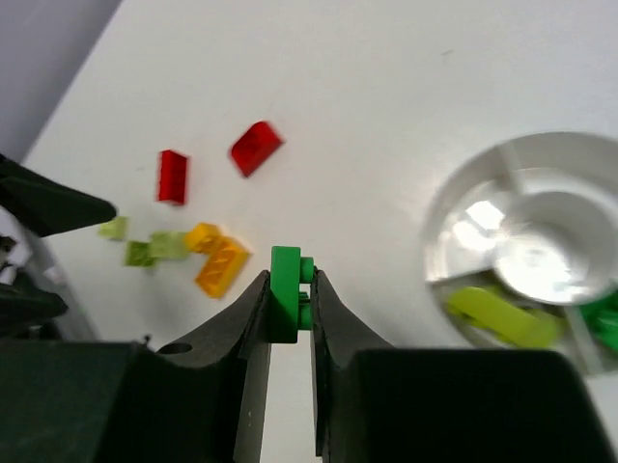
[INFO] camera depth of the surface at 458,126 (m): 0.345
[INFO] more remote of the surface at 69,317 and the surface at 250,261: surface at 69,317
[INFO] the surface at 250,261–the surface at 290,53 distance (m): 0.246
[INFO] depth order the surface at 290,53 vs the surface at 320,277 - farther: surface at 290,53
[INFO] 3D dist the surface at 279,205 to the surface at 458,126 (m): 0.196
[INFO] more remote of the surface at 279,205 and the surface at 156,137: surface at 156,137
